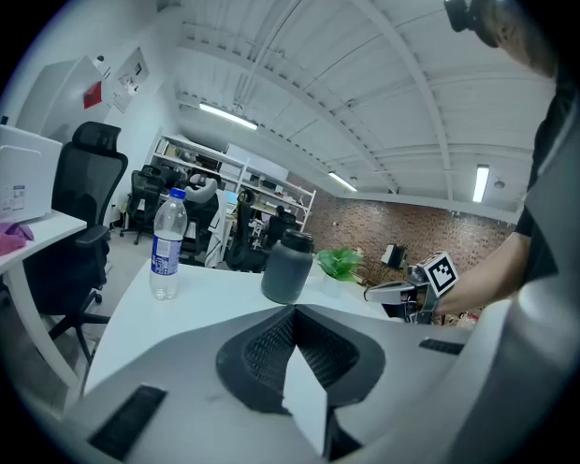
Input: distance from camera to point (330, 218)? (Unit: m)
Output: About 5.21 metres.
Input: how far away is point (367, 142) from the camera in this shot
(Unit: m)
Output: About 2.27 metres.
Input: Is point (354, 212) nearer the camera than point (274, 257), or is it the reverse?
Output: Point (274, 257).
Input: For point (329, 240) and point (317, 131), which is farther from the camera?
Output: Point (329, 240).
Input: What's the depth of point (261, 104) in this frame? (Unit: m)
Output: About 2.11 metres.
Input: How far does point (274, 257) sit from point (367, 142)? (Unit: m)
Output: About 3.03 metres.
